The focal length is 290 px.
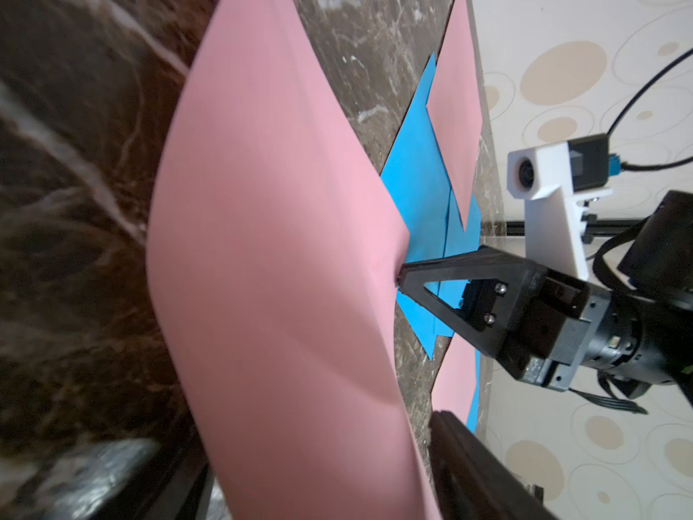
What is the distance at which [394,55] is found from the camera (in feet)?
0.664

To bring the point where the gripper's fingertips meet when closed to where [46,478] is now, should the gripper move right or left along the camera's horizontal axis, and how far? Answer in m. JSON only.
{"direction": "left", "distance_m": 0.061}

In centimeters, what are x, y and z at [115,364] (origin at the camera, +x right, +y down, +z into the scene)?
(-6.1, 2.6, 7.2)

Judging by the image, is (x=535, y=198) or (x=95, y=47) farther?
(x=535, y=198)

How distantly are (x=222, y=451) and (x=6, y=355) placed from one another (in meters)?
0.058

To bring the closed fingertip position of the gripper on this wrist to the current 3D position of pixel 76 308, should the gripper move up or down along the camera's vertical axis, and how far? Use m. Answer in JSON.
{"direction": "up", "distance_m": 0.040}

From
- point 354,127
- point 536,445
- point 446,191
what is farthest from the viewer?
point 536,445

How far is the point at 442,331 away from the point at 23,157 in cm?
33.7

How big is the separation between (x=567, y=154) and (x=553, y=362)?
0.109m

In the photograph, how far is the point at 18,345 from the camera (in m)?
0.056

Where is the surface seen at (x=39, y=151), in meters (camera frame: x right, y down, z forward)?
(-0.067, -0.022, 0.058)

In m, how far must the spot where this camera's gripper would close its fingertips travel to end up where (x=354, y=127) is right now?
0.139

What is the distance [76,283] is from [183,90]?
0.059 m

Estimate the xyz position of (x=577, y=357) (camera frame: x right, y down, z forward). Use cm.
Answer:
(12.5, 5.0, 17.0)

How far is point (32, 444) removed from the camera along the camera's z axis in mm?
59

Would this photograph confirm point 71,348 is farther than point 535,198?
No

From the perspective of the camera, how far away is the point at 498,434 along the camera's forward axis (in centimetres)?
71.9

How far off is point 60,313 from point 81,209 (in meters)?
0.024

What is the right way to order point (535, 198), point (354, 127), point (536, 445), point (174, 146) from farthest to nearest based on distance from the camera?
point (536, 445)
point (535, 198)
point (354, 127)
point (174, 146)

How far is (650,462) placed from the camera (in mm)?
610

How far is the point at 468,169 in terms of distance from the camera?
1.317ft

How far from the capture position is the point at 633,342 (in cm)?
18.9

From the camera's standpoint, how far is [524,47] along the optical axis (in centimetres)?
46.1

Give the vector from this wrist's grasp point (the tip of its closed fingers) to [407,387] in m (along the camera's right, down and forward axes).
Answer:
(0.058, 0.050, 0.156)

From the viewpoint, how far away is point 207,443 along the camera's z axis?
8.4cm

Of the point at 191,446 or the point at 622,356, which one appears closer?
the point at 191,446

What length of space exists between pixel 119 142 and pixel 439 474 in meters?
0.126
